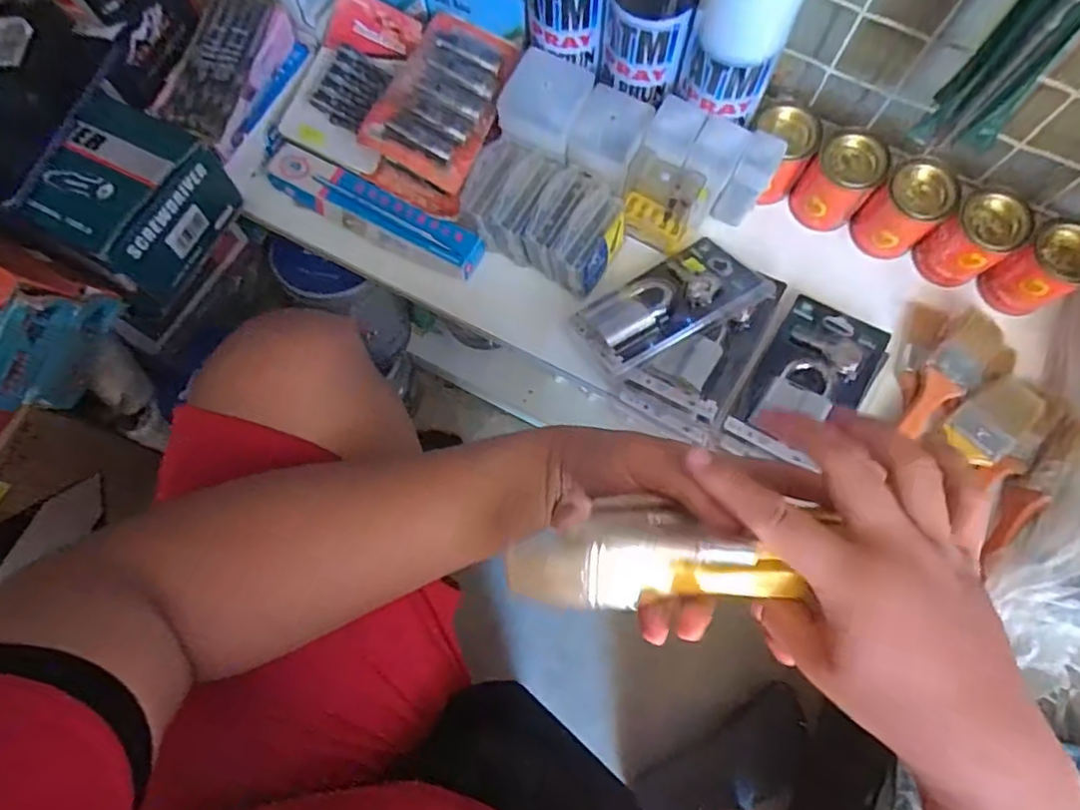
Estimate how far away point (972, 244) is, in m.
0.47
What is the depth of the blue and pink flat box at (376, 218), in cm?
53.5
